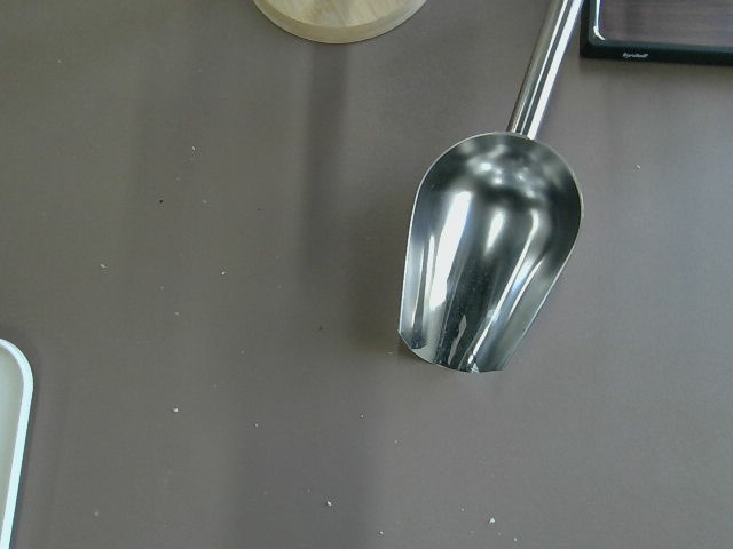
Which is nearest the camera out of the spot at pixel (30, 197) and the spot at pixel (662, 516)?

The spot at pixel (662, 516)

Does the metal scoop lie beyond 70 cm of the camera?

Nope

